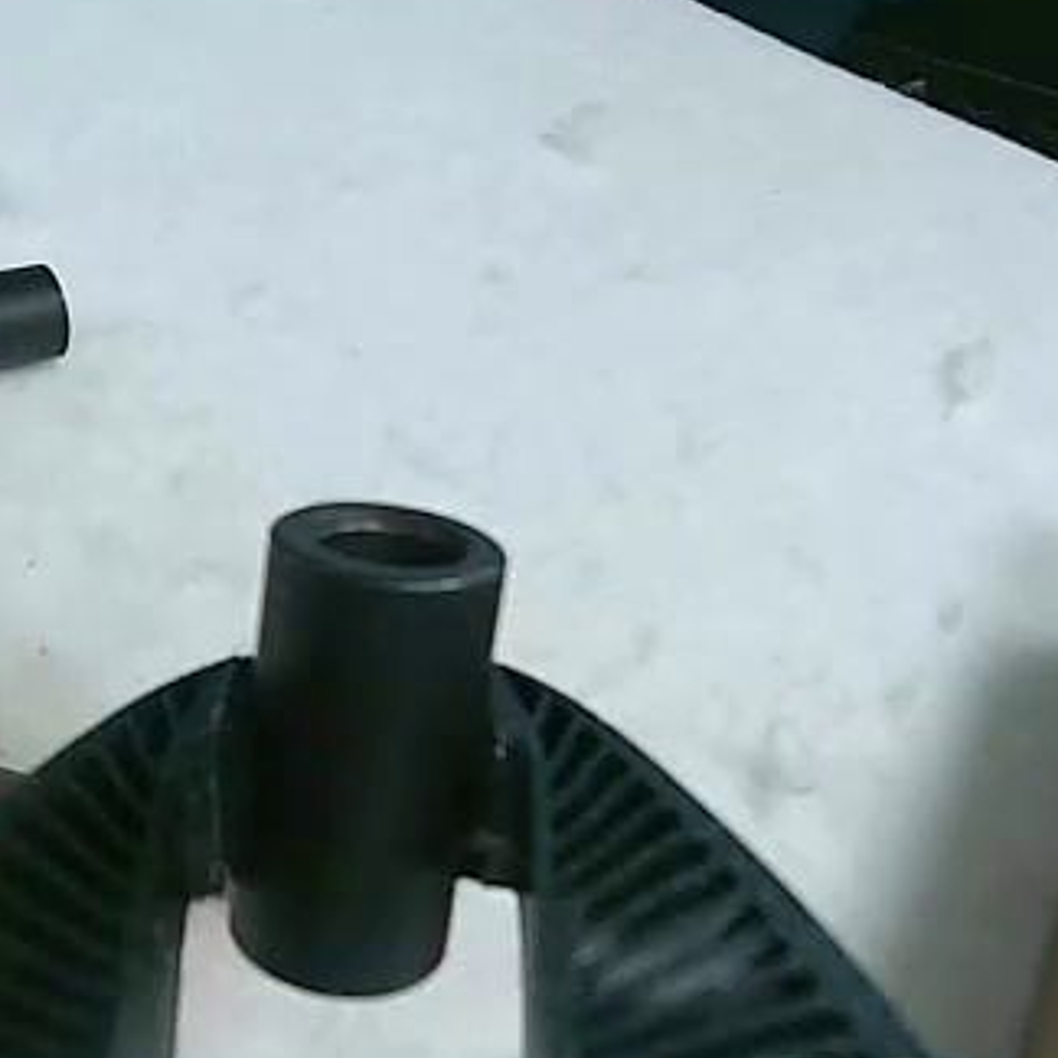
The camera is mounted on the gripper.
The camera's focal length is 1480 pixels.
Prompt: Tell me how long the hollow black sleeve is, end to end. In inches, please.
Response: 1.6

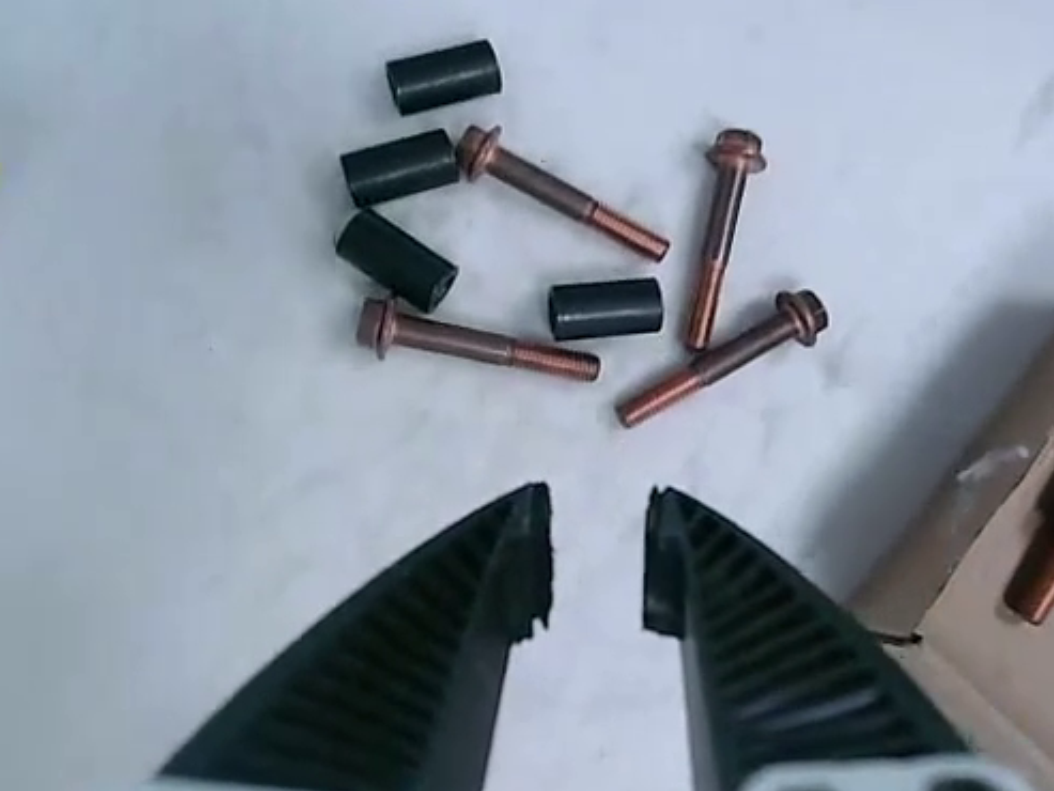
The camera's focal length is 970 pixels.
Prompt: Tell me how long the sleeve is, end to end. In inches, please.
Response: 1.4

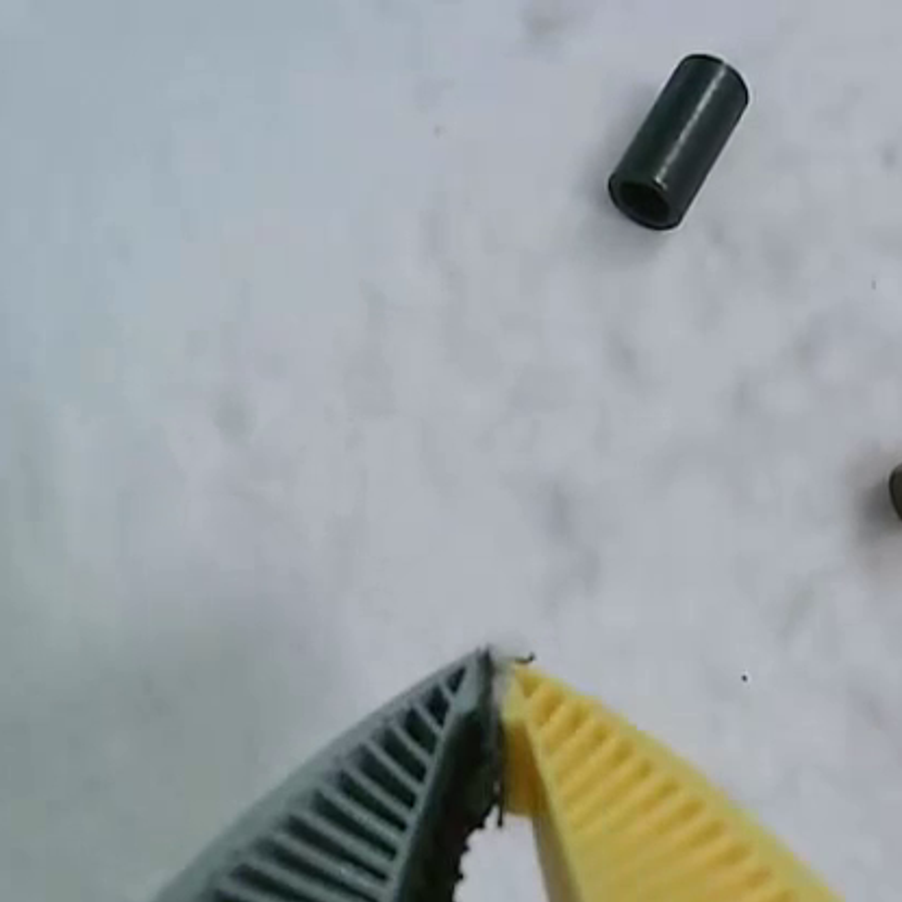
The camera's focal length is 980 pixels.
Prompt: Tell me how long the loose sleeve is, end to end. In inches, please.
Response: 1.4

